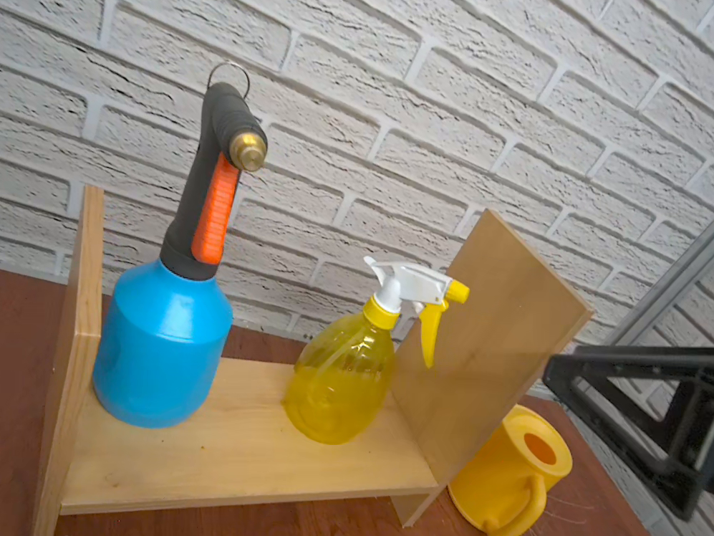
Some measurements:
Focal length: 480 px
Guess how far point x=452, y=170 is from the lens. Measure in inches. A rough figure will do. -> Approximately 26 in.
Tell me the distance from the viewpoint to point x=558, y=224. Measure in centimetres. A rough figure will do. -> Approximately 74 cm.
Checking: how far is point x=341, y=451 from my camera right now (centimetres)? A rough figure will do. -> Approximately 45 cm.
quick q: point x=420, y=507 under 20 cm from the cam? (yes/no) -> No.
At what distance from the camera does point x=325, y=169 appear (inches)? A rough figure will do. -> Approximately 24 in.
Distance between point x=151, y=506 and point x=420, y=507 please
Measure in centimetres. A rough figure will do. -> Approximately 28 cm.
